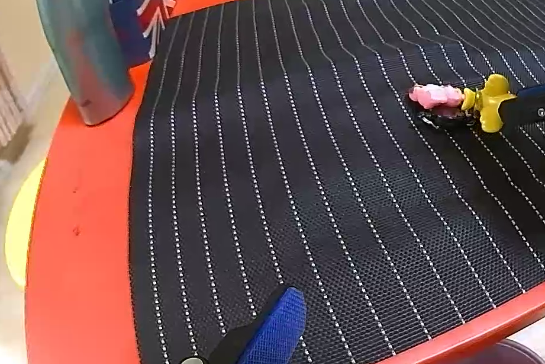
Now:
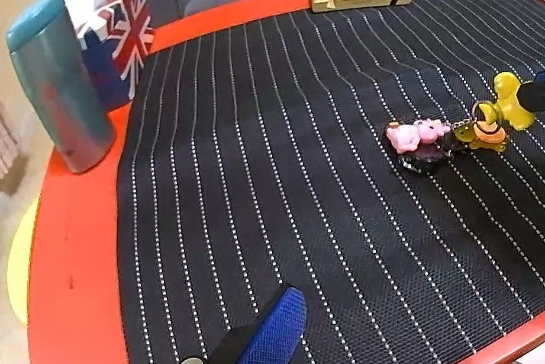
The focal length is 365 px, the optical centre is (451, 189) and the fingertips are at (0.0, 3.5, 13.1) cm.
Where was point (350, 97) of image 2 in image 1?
[376, 64]
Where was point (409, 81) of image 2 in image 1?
[432, 54]
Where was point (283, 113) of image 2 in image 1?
[309, 76]
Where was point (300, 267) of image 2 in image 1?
[323, 221]
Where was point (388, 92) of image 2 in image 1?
[413, 62]
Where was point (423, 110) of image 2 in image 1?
[446, 80]
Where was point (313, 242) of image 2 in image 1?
[337, 196]
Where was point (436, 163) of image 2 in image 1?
[457, 124]
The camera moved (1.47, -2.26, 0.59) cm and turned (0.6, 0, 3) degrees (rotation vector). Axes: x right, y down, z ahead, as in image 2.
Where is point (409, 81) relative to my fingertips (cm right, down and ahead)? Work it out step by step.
In image 1: (432, 54)
Lens distortion: too large to triangulate
Depth ≈ 30.7 cm
Right of the camera ≈ -3.6 cm
Down from the camera ≈ -9.4 cm
Offset = (right, down, depth) - fingertips = (-3.6, -9.4, 30.7) - (0.0, 3.5, 13.1) = (-3.6, -12.9, 17.6) cm
Between the fingers? no
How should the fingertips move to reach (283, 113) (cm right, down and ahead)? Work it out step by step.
In image 1: (309, 76)
Lens distortion: too large to triangulate
Depth ≈ 26.3 cm
Right of the camera ≈ -13.3 cm
Down from the camera ≈ -6.0 cm
Offset = (right, down, depth) - fingertips = (-13.3, -6.0, 26.3) - (0.0, 3.5, 13.1) = (-13.3, -9.5, 13.2) cm
Between the fingers? no
